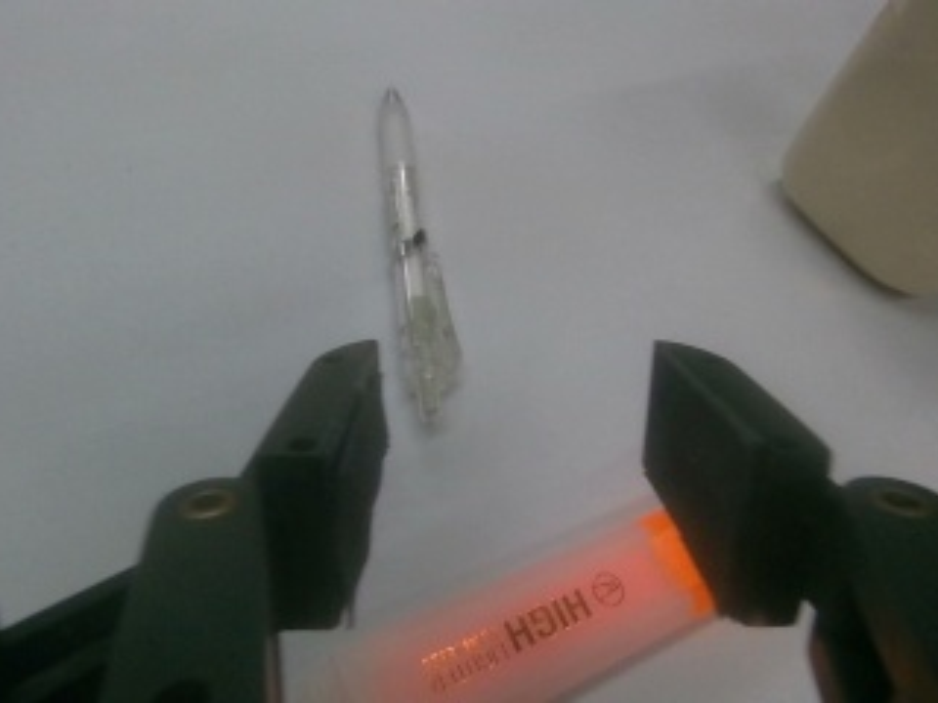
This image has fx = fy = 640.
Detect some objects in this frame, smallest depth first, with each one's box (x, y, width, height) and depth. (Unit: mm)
- orange highlighter: [308, 507, 407, 196], 130 mm
- clear plastic pen: [378, 88, 82, 334], 176 mm

